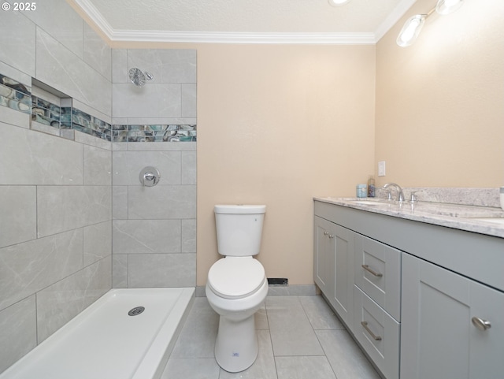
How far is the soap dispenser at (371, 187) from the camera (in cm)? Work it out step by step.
Endpoints: (371, 175), (371, 197)
Real size ≈ 19.0 cm
Size in the image = 197 - 175 = 22 px
Focal length ≈ 210 px
Distance from the camera = focal length * real size / size in the image = 210 * 19.0 / 22 = 181.4 cm
